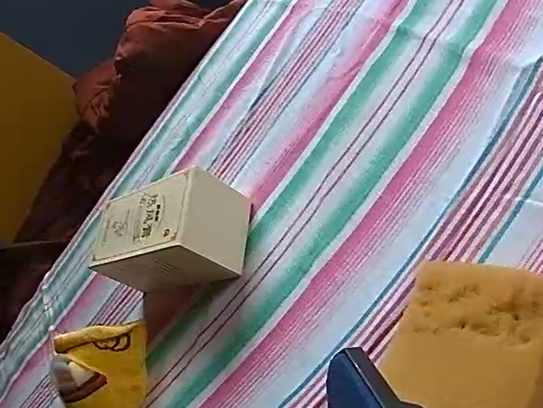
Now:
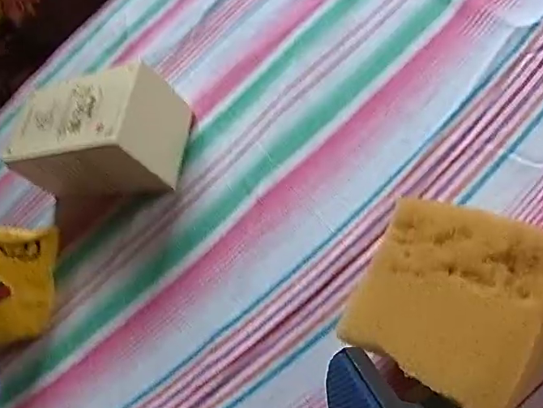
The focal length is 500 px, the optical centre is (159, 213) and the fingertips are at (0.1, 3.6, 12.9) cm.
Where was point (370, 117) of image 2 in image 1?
[401, 187]
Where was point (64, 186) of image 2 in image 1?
[147, 282]
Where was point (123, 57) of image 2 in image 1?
[187, 156]
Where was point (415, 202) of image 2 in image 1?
[437, 264]
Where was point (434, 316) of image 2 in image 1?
[448, 370]
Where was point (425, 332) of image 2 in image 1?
[441, 385]
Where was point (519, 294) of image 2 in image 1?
[520, 339]
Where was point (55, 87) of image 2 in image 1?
[128, 194]
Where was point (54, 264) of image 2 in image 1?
[145, 352]
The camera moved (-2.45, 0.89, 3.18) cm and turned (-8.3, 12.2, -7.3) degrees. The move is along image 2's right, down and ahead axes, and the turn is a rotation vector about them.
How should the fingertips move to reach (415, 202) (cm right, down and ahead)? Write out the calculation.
Match in image 1: (437, 264)
Lens distortion: large, but it has little effect on this depth
Without the rotation = (437, 264) rotated by (8.3, -12.2, 7.3) degrees = (306, 215)
Parallax in x = 306 − 415 = -109 px
Pixels from centre = 306 − 159 = 147 px
Depth = (focal length × move right − pixels from centre × move ahead) / parallax = (500 × (-2.45) − 147 × 3.18) / (-109) = (-1225 − 467.46) / (-109) = -1692.46 / (-109) = 15.5 cm
Right of the camera ≈ 8.7 cm
Down from the camera ≈ -0.4 cm
From the fingertips = (right, down, depth) − fingertips = (8.7, -0.4, 15.5) − (0.1, 3.6, 12.9) = (8.6, -4.0, 2.6) cm
If I closed now, would that point be between the fingertips? no
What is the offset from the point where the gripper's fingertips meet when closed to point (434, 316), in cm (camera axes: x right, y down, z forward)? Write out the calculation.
Match in image 1: (448, 370)
Lens distortion: large, but it has little effect on this depth
Without the rotation = (448, 370) rotated by (8.3, -12.2, 7.3) degrees = (298, 308)
Parallax in x = 298 − 434 = -136 px
Pixels from centre = 298 − 159 = 139 px
Depth = (focal length × move right − pixels from centre × move ahead) / parallax = (500 × (-2.45) − 139 × 3.18) / (-136) = (-1225 − 442.02) / (-136) = -1667.02 / (-136) = 12.3 cm
Right of the camera ≈ 7.8 cm
Down from the camera ≈ 2.9 cm
From the fingertips = (right, down, depth) − fingertips = (7.8, 2.9, 12.3) − (0.1, 3.6, 12.9) = (7.7, -0.7, -0.6) cm
If I closed now, would that point be between the fingertips? no
